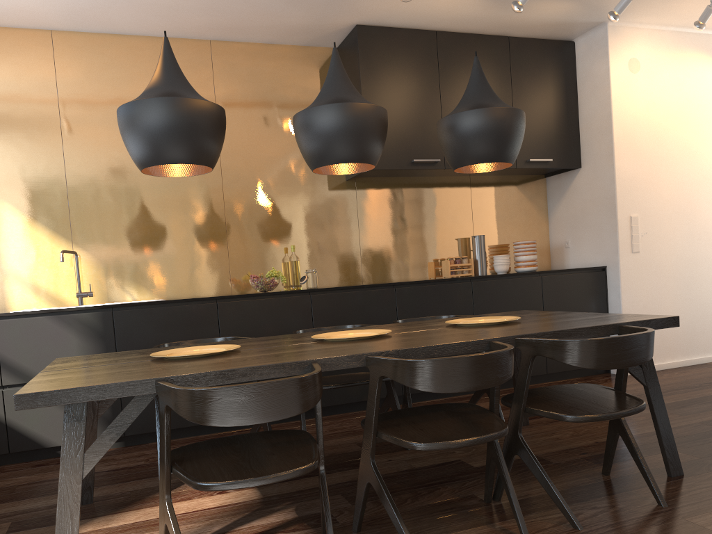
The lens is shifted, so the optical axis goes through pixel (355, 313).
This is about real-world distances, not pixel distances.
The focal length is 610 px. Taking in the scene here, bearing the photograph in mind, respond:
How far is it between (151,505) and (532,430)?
6.82 ft

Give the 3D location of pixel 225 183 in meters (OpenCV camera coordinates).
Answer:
(-0.99, -0.98, 4.65)

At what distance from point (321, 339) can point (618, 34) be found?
3.84m

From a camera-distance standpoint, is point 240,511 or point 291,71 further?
point 291,71

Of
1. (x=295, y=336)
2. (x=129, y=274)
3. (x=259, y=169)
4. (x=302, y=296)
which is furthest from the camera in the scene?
(x=259, y=169)

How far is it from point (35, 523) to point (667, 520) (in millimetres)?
2501

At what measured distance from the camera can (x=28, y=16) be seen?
3.99m

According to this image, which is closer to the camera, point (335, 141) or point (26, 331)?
point (335, 141)

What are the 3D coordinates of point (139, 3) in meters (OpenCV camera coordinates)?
(-1.38, -1.98, 3.92)

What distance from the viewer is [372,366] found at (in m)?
2.08

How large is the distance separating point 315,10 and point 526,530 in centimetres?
363

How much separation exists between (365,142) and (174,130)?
75 cm

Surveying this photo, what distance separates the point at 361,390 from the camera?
14.2 ft

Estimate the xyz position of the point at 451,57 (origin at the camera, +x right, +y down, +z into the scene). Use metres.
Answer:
(0.74, -1.98, 4.75)

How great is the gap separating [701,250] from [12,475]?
5.33 meters

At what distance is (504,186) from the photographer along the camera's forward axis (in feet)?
18.0

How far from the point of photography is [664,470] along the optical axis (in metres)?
2.69

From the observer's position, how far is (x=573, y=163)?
518 centimetres

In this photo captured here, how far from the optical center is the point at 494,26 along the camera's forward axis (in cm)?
472

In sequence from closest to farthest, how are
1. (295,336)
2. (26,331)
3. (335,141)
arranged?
(335,141) → (295,336) → (26,331)

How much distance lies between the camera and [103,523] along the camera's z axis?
8.36 ft

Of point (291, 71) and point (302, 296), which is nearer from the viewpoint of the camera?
point (302, 296)

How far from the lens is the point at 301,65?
4829mm
